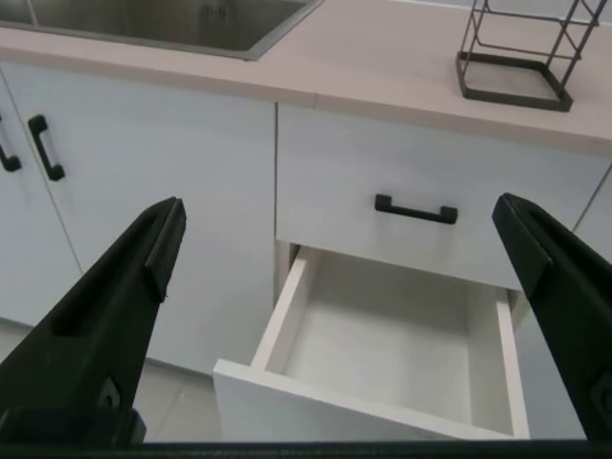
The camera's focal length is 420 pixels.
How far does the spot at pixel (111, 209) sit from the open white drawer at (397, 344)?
51.1 cm

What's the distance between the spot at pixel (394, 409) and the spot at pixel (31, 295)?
79.5 cm

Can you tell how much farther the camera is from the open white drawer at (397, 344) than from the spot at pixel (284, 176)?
14.7 cm

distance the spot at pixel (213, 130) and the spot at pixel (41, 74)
23.7 cm

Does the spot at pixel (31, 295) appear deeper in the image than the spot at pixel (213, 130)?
yes

